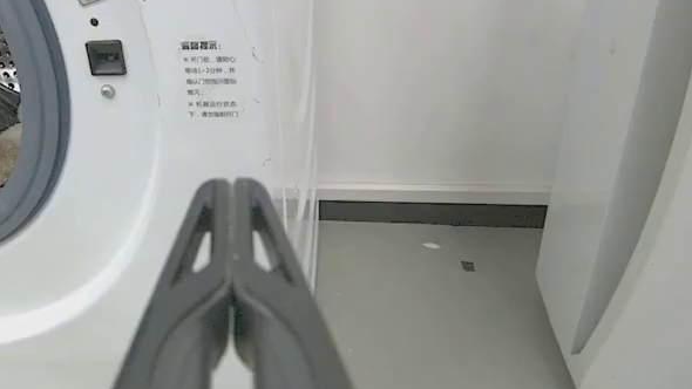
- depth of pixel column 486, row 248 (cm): 95.6
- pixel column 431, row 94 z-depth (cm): 86.5
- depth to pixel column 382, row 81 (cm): 85.7
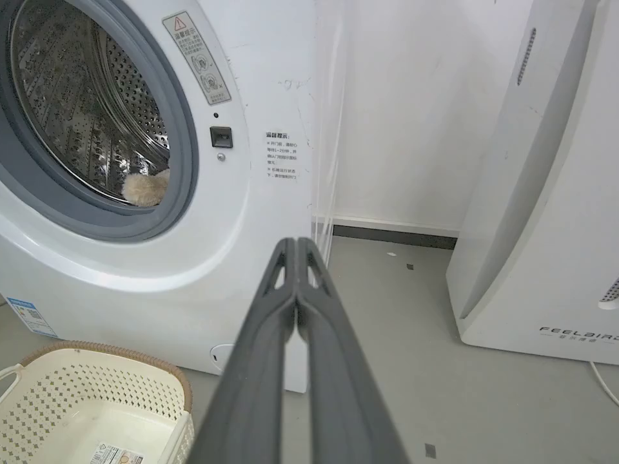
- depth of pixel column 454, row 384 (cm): 62.3
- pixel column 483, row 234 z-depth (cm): 60.0
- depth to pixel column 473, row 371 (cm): 64.4
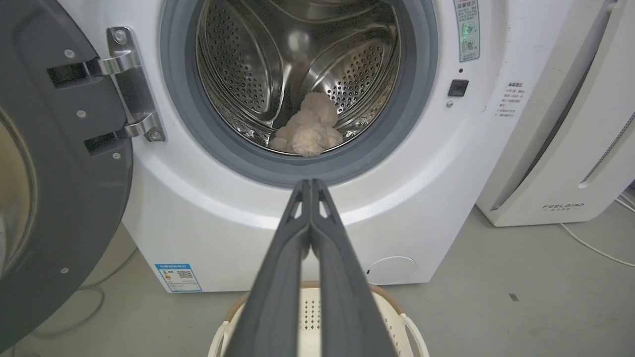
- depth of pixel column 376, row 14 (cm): 58.8
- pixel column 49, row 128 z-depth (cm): 22.3
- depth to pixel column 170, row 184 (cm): 36.7
